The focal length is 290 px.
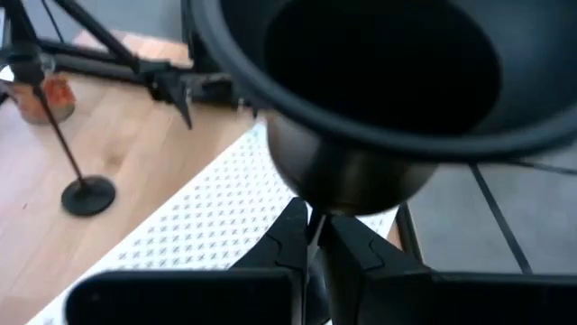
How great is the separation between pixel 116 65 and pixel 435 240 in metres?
1.602

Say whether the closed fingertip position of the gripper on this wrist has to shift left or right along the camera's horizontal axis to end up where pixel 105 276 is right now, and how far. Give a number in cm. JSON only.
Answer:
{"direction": "left", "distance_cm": 3.2}

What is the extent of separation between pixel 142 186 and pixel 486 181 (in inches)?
84.49

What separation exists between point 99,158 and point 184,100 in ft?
0.671

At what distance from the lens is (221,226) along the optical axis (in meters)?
0.299

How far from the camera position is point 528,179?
6.720 feet

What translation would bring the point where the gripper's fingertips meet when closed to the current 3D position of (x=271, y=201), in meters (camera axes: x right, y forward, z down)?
(-0.028, 0.220, 0.027)

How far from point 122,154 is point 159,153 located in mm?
57

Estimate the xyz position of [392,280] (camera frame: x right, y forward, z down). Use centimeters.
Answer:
(1.7, 4.7, 1.9)

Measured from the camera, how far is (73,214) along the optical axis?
1.330ft

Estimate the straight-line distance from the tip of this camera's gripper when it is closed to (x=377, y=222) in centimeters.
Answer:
25.2

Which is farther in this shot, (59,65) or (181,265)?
(59,65)

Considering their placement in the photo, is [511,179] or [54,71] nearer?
[54,71]

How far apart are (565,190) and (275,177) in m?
2.631

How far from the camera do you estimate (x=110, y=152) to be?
48.5 centimetres

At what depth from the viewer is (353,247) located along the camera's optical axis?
0.068m

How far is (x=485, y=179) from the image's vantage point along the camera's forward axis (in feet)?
6.386

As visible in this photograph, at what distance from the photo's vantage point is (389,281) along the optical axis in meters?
0.048

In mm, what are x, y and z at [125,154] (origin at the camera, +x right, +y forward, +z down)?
(-270, 487, -11)

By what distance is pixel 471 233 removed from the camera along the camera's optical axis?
163.1 centimetres

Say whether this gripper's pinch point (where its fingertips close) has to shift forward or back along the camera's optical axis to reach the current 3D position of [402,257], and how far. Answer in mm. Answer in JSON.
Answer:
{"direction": "back", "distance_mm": 45}

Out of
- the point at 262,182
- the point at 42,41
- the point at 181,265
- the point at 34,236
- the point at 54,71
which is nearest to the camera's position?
the point at 181,265

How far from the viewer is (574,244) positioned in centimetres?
174.8

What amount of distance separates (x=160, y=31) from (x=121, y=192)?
206.7 cm

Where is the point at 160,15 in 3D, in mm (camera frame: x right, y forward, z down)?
(-988, 2253, -1128)

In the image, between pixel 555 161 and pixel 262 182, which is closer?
pixel 262 182

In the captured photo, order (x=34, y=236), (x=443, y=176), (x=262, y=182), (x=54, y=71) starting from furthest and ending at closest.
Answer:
(x=443, y=176)
(x=54, y=71)
(x=34, y=236)
(x=262, y=182)
